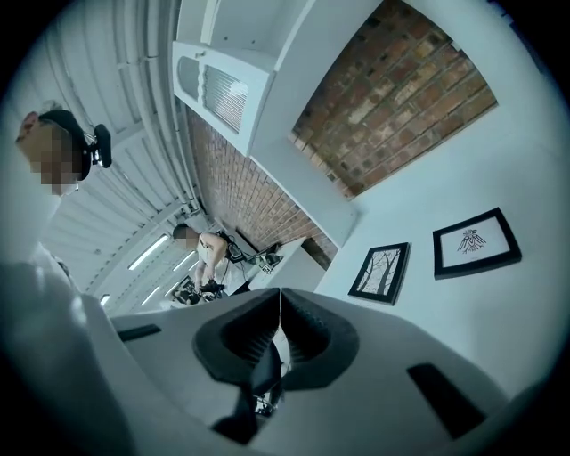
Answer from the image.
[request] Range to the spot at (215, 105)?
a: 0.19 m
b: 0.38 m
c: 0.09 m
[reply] b
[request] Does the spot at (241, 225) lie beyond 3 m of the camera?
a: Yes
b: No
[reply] b
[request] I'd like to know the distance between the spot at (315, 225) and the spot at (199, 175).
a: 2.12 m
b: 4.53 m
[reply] a
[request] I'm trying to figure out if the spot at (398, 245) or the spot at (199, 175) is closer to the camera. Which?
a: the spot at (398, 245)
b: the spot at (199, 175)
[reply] a
